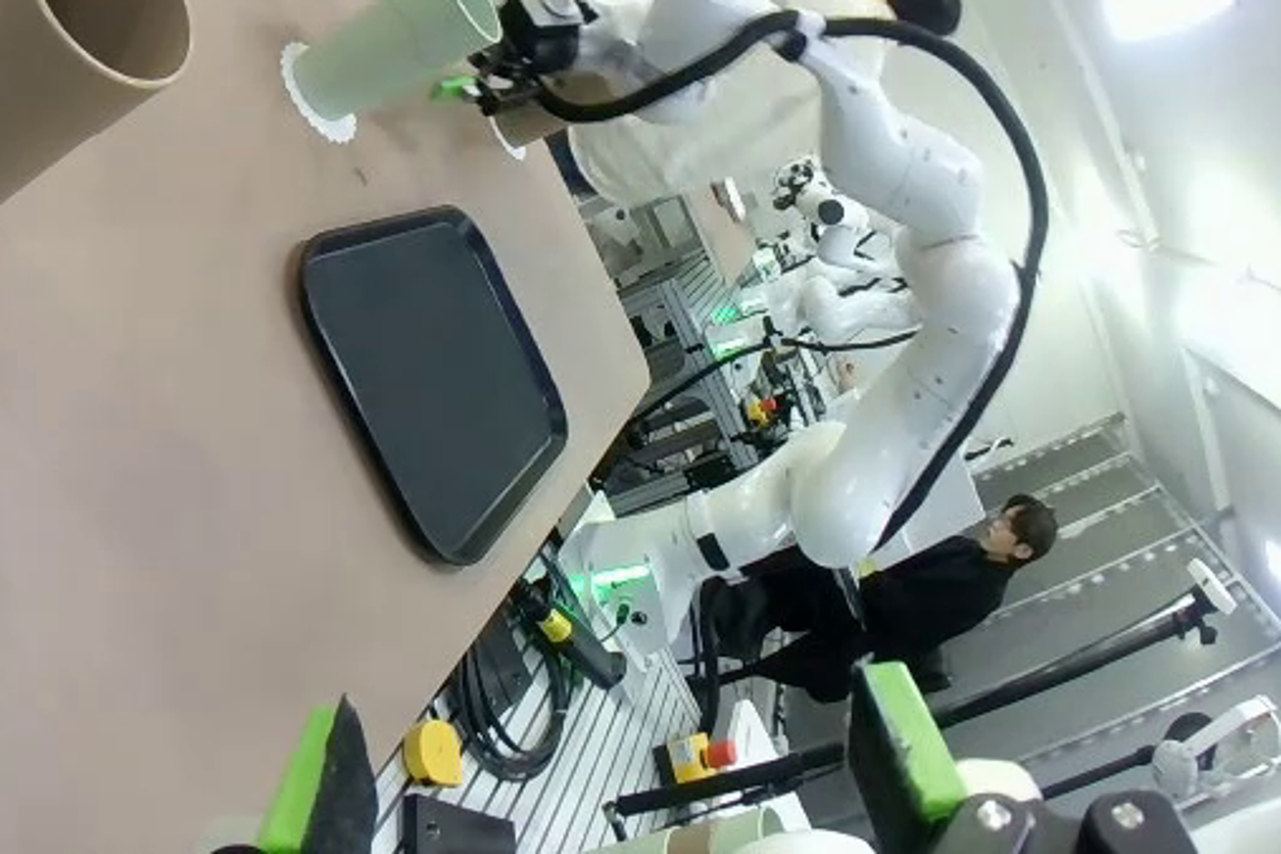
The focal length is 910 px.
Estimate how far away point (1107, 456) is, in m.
4.87
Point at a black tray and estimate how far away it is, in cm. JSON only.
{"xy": [418, 329], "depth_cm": 73.5}
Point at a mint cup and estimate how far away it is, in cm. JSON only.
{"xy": [435, 18], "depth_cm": 67.8}
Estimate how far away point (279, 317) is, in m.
0.57
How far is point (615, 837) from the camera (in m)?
0.96
